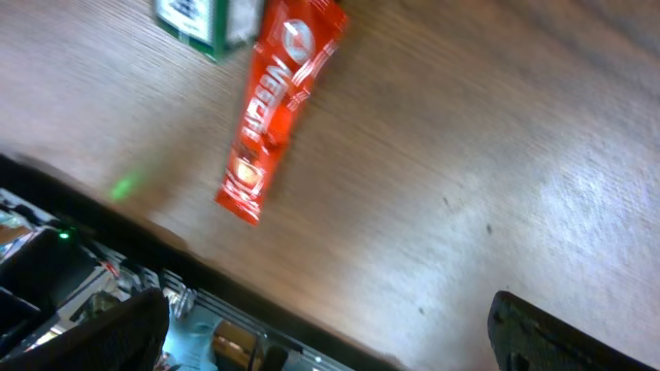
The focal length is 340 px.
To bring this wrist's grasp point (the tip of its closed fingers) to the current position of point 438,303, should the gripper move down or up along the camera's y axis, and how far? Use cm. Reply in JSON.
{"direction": "down", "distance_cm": 4.8}

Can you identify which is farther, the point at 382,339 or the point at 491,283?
the point at 382,339

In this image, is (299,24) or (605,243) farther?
(605,243)

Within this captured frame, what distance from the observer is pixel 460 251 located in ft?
0.619

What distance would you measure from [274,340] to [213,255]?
0.383 feet

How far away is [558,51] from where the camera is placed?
0.108 m

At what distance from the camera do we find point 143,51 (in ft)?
0.578

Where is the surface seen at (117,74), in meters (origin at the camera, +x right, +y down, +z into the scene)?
(-0.125, -0.065, 0.197)

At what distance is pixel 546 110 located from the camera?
121 millimetres

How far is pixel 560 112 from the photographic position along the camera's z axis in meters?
0.120

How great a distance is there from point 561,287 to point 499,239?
0.150ft

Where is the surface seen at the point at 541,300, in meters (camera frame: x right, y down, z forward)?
(0.123, 0.067, 0.190)

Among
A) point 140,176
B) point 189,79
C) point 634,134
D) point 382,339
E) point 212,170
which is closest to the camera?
point 634,134

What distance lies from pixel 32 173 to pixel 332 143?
36.5cm

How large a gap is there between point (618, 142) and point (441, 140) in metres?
0.061

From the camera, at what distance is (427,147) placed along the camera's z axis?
0.151 meters

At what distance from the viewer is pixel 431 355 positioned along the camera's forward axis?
0.291 m

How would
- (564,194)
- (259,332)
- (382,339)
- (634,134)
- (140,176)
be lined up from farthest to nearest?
(259,332) → (382,339) → (140,176) → (564,194) → (634,134)

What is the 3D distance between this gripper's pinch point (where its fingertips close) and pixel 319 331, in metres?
0.284

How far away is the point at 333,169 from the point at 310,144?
1.9 cm

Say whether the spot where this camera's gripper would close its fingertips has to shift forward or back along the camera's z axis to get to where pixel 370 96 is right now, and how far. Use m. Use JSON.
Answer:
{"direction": "forward", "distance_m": 0.050}

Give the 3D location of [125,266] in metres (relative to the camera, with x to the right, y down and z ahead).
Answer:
(-0.218, 0.088, 0.358)

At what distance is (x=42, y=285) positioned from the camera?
12.39 inches

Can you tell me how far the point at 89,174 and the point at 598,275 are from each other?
1.252 ft

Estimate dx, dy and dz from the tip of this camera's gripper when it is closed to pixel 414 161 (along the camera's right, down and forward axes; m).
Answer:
(0.041, -0.046, 0.064)

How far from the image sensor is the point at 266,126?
0.538 ft

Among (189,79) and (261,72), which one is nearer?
(261,72)
